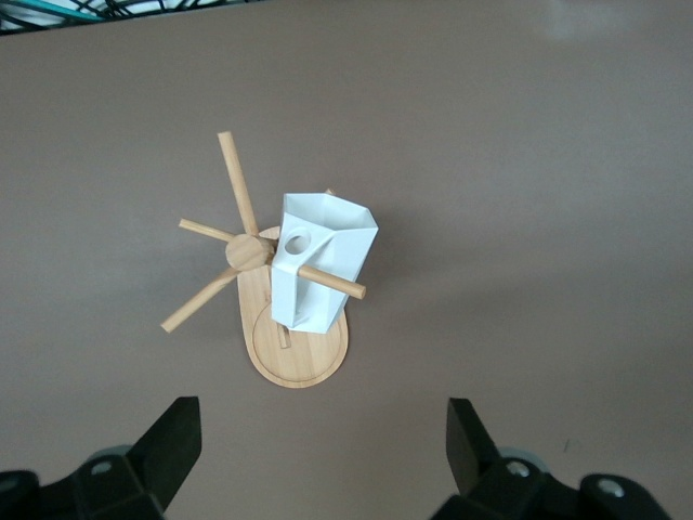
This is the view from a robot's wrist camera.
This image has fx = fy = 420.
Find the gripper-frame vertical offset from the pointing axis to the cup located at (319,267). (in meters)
Up: 0.046 m

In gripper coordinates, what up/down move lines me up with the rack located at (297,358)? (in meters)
Down: 0.099 m

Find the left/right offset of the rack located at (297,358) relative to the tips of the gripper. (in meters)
Left: 0.062 m

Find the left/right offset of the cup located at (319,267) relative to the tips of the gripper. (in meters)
Left: 0.013 m

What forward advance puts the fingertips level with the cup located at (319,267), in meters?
0.162 m

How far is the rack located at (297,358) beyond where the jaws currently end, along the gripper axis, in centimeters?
39.7 cm

